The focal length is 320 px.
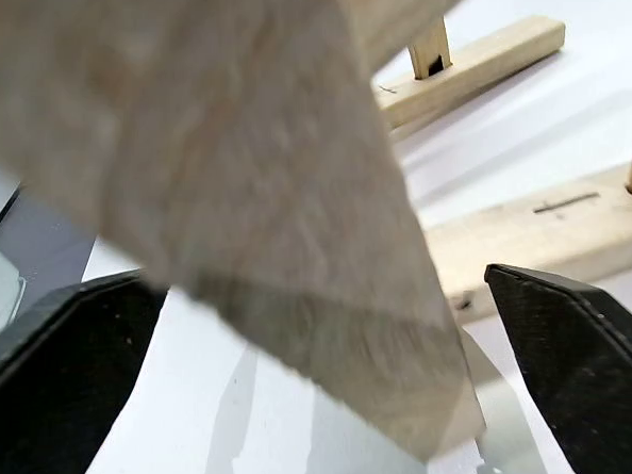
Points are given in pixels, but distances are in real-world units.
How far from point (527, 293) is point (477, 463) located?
0.060 m

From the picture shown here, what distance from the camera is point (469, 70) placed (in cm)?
24.8

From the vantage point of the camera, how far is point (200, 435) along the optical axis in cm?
13.9

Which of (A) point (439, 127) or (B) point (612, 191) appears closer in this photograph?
(B) point (612, 191)

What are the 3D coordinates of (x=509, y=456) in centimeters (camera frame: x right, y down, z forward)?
(6.0, 6.8, 9.5)

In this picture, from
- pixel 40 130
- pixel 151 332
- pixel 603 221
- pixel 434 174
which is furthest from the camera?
pixel 434 174

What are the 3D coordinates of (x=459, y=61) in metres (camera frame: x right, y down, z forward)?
(0.111, -0.135, 0.258)

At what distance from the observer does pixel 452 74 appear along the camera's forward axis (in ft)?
0.824

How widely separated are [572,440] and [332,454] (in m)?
0.082

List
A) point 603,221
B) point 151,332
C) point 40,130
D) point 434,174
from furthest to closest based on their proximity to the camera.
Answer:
point 434,174
point 603,221
point 151,332
point 40,130

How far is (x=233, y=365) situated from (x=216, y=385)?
0.038ft

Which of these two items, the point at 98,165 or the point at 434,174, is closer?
the point at 98,165

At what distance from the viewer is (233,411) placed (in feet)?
0.475

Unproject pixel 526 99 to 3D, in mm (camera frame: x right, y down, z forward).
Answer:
(142, -92, 223)

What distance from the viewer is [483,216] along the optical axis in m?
0.145

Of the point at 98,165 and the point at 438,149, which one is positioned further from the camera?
the point at 438,149

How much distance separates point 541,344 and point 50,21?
11.0 cm

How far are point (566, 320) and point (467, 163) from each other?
15.7 cm

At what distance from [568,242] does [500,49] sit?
19.3 cm

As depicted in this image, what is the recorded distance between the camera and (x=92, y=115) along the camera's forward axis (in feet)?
0.177

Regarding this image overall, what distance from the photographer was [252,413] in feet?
0.459

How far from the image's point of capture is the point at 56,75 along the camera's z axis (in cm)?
5.1

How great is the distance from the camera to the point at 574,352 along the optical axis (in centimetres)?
6.2
